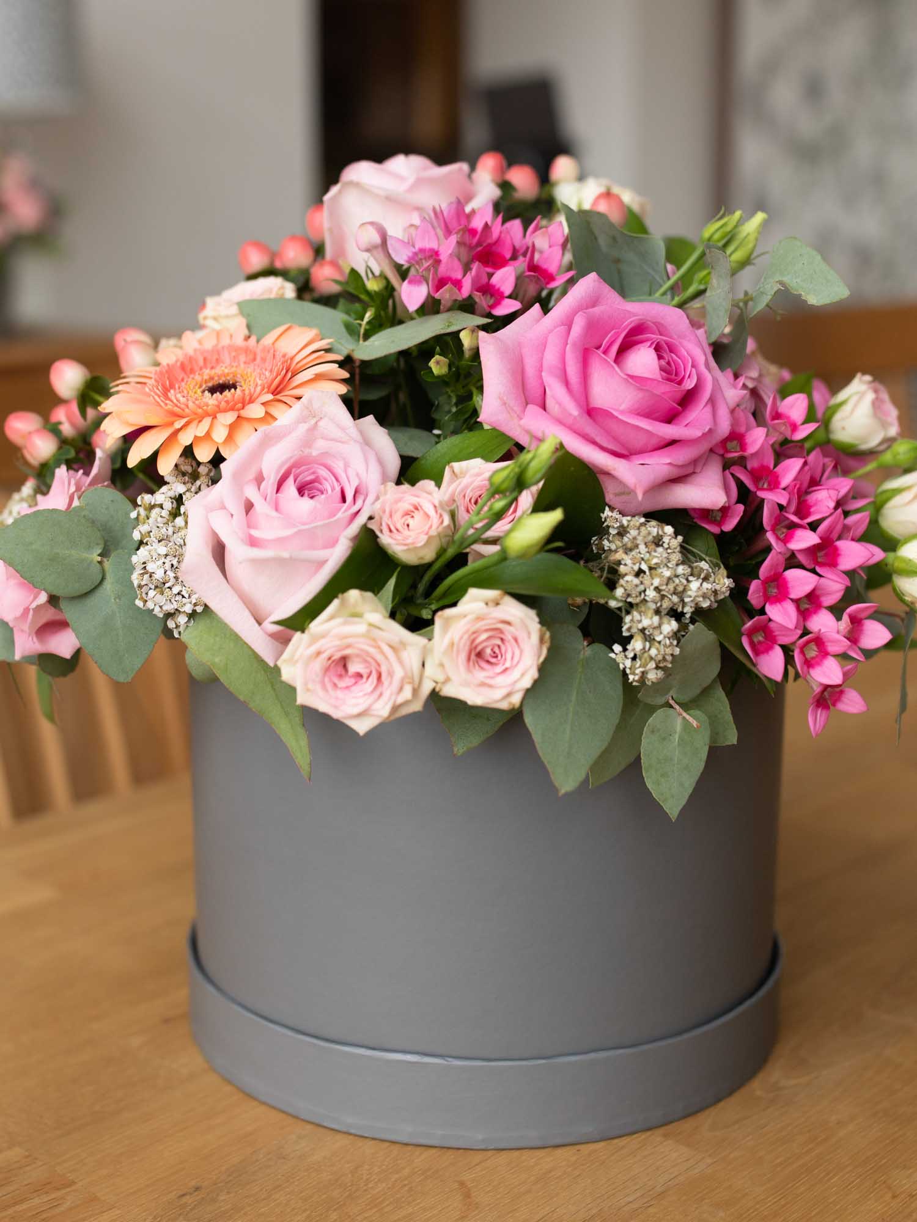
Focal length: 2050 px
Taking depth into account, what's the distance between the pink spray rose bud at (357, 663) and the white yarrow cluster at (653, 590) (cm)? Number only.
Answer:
9.7
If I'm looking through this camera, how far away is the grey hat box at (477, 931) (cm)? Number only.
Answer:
68.5
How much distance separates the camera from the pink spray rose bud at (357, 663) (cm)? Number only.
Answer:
62.1
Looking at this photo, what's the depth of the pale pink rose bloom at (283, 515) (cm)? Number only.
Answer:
63.8
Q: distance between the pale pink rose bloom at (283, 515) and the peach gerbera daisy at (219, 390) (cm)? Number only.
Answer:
7.5
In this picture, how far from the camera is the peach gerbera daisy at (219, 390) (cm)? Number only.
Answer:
69.2
